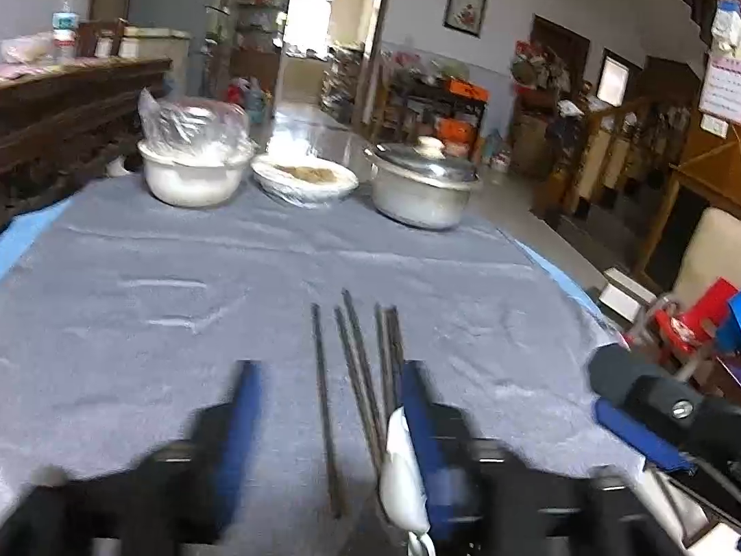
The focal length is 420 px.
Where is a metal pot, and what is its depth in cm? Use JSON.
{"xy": [423, 188], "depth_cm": 67.2}
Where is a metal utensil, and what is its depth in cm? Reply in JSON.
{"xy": [336, 497], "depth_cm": 25.7}
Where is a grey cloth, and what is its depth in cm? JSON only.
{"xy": [123, 324], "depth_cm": 36.6}
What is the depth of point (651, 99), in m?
2.603
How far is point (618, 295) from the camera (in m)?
1.767
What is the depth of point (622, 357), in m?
0.115
